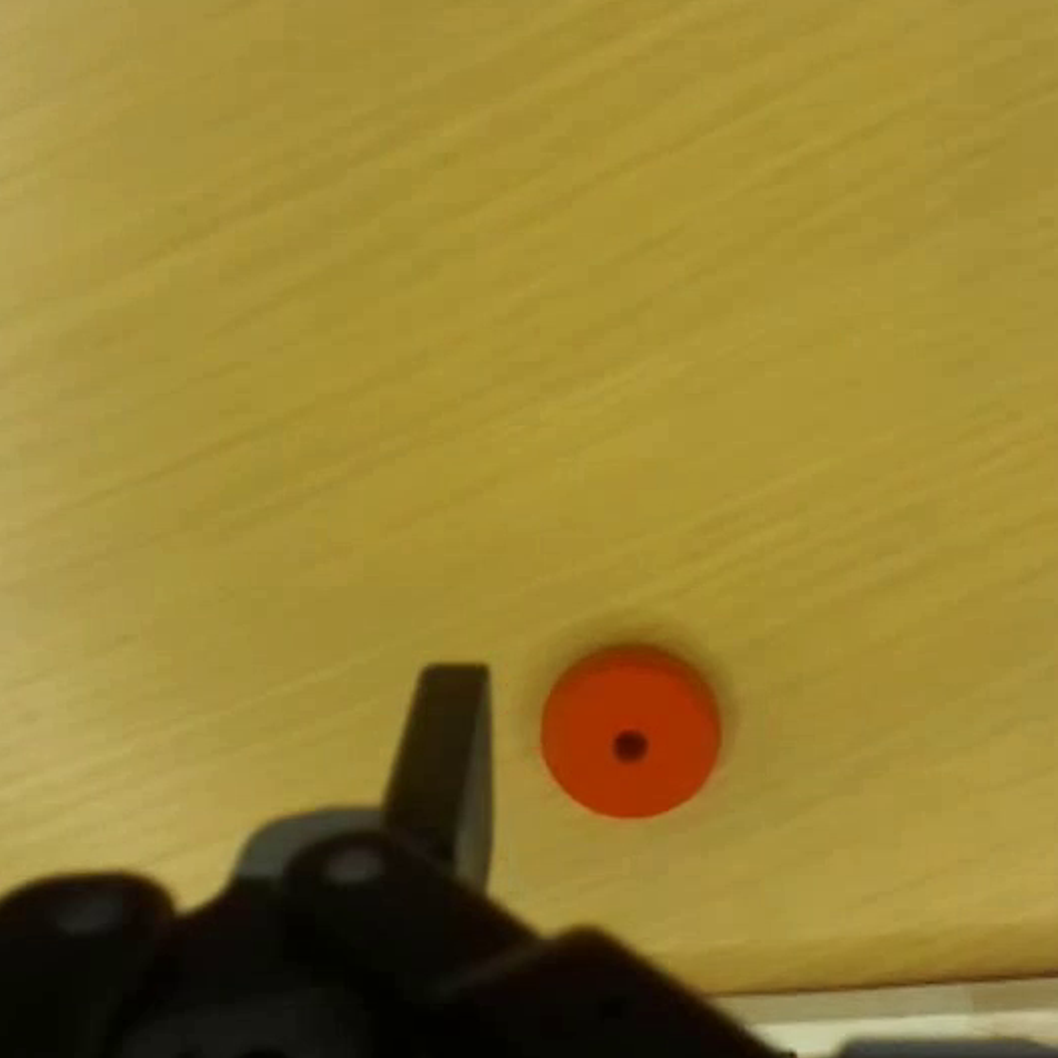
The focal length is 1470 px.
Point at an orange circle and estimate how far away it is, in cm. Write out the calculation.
Position in the image: (627, 713)
Endpoints: (543, 732), (719, 732)
Apparent size = 719 - 543 = 176 px
Physical size ≈ 3.6 cm
Distance from the camera = focal length * physical size / apparent size = 1470 * 3.6 / 176 = 30.1 cm
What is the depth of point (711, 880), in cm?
32.3
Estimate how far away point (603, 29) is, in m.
0.266
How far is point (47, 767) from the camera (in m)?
0.315
